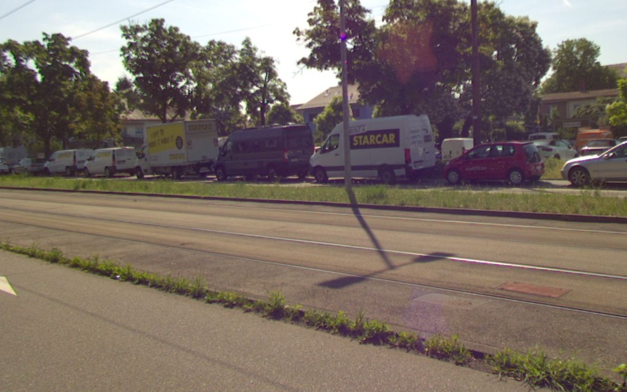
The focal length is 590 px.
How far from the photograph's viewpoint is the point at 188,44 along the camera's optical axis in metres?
37.0

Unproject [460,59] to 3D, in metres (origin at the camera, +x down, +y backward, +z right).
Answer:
(-5.72, -24.82, 6.37)

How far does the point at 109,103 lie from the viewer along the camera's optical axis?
152ft

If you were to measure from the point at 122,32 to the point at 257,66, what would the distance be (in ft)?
41.5

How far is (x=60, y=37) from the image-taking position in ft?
173

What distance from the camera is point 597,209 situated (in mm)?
10294

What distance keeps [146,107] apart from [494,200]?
3078 centimetres

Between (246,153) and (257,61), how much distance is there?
4.87 m

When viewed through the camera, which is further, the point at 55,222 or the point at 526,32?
the point at 526,32

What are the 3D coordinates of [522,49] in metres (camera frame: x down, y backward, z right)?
(-11.86, -47.61, 17.49)

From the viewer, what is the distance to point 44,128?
5570cm

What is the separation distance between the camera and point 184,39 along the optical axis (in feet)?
120

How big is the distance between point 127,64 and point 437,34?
22.5 meters

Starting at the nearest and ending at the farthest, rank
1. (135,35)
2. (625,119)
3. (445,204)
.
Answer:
(445,204) → (135,35) → (625,119)

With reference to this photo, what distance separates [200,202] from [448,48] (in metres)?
12.5

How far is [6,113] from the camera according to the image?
178ft

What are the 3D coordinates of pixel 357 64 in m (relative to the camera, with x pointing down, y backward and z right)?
(-6.01, -27.31, 2.09)

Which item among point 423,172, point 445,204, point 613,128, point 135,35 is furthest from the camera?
point 613,128

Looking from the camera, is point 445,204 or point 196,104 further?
point 196,104

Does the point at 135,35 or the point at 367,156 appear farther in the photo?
the point at 135,35

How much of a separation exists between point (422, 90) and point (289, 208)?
43.8 feet

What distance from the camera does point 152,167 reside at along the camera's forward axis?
115 feet

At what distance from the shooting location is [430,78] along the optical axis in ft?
81.3
